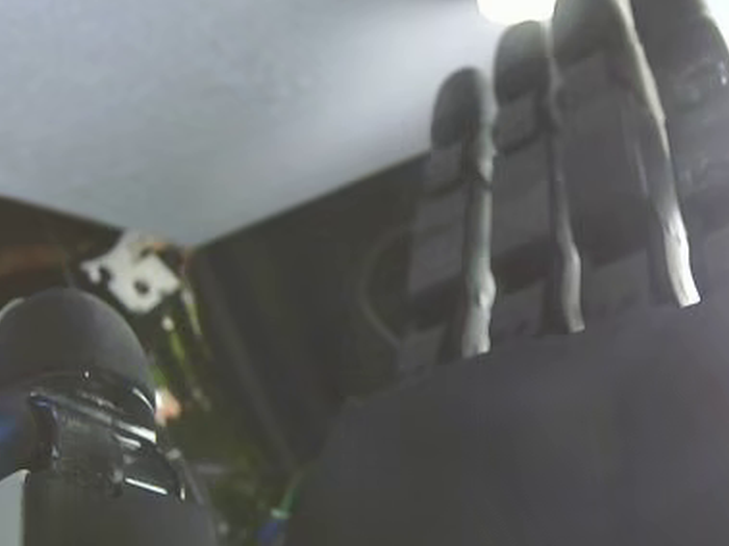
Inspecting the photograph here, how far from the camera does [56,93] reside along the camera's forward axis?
379 millimetres

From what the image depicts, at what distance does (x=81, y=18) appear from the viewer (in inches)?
12.51

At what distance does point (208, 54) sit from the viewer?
1.298ft

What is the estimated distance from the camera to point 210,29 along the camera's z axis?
1.209 feet

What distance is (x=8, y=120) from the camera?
388mm

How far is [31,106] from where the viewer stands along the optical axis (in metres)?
0.382
